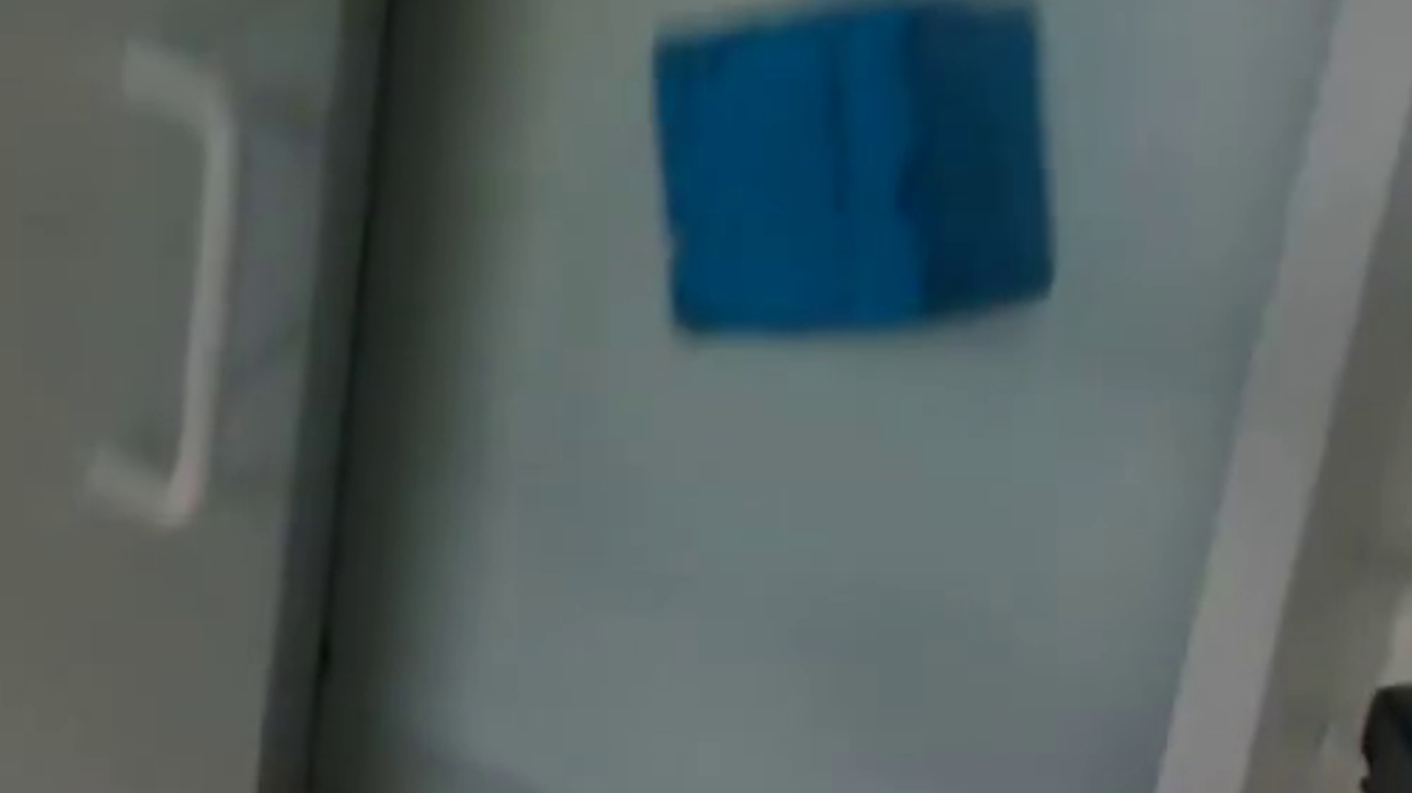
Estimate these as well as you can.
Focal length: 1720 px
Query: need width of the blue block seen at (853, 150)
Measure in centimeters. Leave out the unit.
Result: 6.8
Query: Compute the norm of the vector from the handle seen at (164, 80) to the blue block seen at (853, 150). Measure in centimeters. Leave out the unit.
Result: 11.2
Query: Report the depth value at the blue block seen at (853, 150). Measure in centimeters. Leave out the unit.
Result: 28.1
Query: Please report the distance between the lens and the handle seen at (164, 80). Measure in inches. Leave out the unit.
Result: 11.1
